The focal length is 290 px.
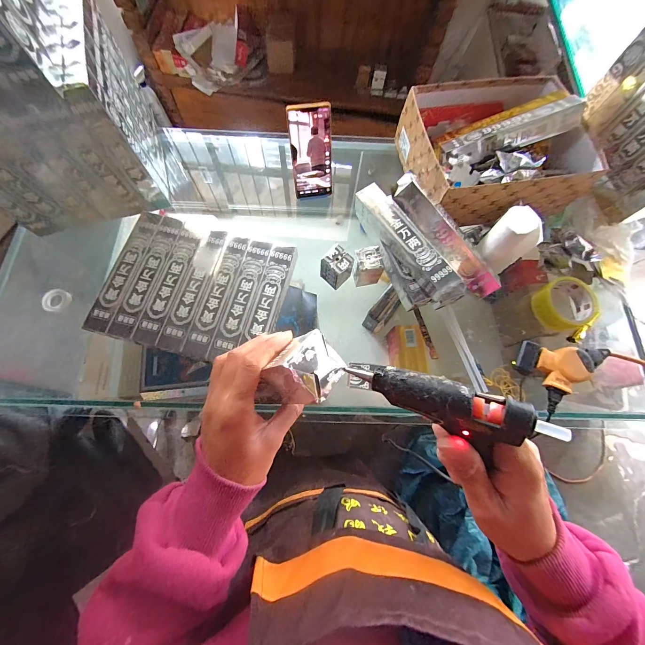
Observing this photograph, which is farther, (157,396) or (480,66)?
(480,66)

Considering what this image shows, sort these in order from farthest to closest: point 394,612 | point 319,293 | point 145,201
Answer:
point 319,293, point 145,201, point 394,612

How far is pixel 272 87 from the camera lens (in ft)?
4.20

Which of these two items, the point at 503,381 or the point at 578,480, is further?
the point at 578,480

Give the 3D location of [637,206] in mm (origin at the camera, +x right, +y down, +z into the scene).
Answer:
(590, -217, 544)

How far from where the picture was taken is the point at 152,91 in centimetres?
130.3

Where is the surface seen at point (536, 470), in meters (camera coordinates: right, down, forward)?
(0.141, 0.097, 0.191)

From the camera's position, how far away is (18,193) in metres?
0.45

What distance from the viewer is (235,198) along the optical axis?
8.156 feet

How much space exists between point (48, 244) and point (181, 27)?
110.5 centimetres

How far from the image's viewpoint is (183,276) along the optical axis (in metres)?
0.49

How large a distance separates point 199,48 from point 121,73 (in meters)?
0.96

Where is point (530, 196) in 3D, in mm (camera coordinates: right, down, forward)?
(367, -223, 513)

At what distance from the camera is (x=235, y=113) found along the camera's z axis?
1355mm

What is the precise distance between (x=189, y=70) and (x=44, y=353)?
4.636ft

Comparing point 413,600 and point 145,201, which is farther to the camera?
point 145,201

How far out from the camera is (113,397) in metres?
0.62

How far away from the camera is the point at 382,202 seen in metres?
0.50

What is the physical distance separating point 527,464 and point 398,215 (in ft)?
1.31

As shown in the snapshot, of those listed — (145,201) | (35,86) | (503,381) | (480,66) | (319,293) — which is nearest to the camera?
(35,86)

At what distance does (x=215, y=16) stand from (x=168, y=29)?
0.23 m

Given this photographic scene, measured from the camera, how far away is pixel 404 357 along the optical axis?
0.65m

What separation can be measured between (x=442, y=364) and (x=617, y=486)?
3.834 ft
